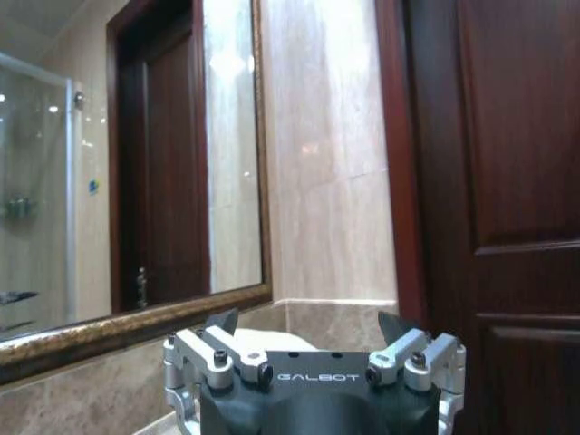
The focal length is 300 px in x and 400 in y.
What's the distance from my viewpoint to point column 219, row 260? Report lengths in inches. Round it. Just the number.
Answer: 45
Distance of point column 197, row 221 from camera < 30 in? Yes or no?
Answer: No.
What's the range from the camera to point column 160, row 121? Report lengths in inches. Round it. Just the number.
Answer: 58
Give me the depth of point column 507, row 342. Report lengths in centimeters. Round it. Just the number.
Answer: 76
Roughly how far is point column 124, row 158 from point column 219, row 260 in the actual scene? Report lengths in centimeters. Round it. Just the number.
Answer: 82
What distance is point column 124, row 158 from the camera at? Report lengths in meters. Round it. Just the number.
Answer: 1.56
